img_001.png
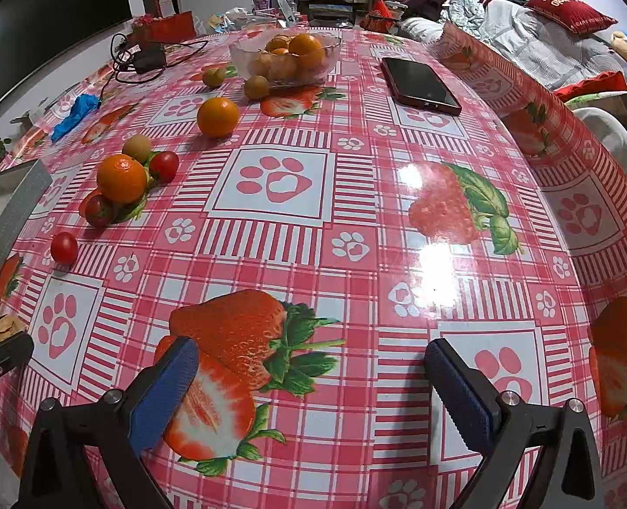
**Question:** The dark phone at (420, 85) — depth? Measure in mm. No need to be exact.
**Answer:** It's 252 mm away.

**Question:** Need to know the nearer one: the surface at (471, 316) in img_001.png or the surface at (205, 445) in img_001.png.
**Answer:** The surface at (205, 445) in img_001.png is nearer the lens.

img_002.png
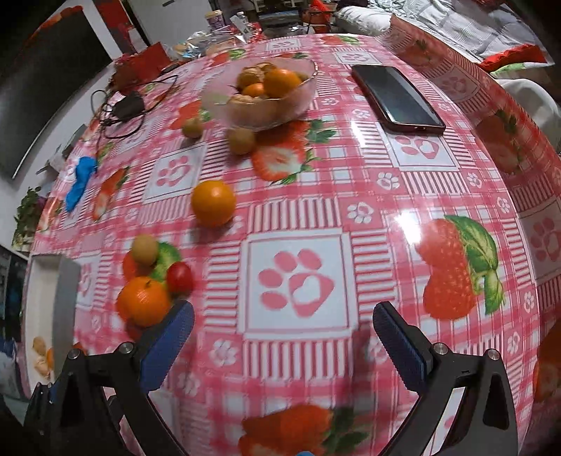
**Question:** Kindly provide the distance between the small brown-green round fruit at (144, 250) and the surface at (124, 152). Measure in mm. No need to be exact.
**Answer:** Around 233 mm, point to point.

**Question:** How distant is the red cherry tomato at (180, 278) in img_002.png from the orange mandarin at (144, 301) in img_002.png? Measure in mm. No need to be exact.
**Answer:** Roughly 31 mm in a straight line.

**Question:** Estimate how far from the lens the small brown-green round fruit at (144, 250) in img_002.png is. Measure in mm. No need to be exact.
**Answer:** Looks like 147 mm.

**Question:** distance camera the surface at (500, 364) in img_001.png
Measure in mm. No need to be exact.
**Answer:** It's roughly 104 mm from the lens.

